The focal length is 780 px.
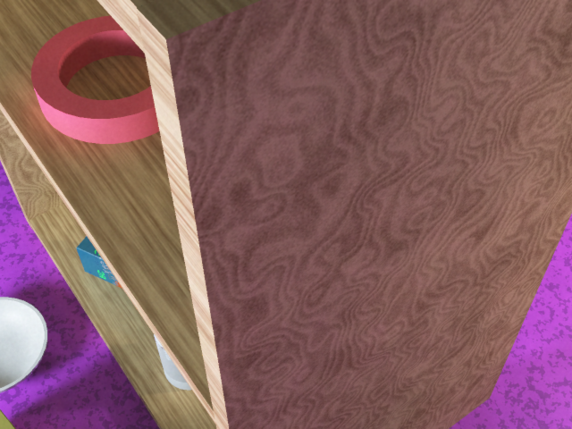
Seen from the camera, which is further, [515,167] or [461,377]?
[461,377]

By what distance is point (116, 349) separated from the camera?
744 millimetres

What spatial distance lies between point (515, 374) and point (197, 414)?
30.3 cm

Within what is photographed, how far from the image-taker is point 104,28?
1.933ft

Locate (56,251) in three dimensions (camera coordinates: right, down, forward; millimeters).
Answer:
(-237, 38, 816)

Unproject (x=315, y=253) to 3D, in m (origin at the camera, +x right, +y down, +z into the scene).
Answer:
(0.012, 0.017, 0.334)

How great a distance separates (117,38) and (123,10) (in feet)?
1.254

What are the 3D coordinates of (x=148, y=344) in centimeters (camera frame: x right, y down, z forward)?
(-13.0, 12.4, 74.7)

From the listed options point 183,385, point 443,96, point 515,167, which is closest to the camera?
point 443,96

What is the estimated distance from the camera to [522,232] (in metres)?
0.475

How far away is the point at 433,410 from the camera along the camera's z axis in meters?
0.631

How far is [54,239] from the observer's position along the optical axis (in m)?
0.826

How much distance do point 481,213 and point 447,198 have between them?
0.152 ft

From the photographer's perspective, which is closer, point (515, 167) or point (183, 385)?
point (515, 167)

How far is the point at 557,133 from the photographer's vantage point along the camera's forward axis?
405mm

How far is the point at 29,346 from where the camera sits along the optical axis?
0.760m

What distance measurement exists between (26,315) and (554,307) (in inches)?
20.77

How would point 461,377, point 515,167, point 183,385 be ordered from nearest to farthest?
point 515,167
point 461,377
point 183,385

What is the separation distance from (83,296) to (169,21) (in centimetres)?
60.9

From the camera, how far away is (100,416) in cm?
72.0

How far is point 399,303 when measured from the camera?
43.1 centimetres

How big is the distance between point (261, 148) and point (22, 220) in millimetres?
663
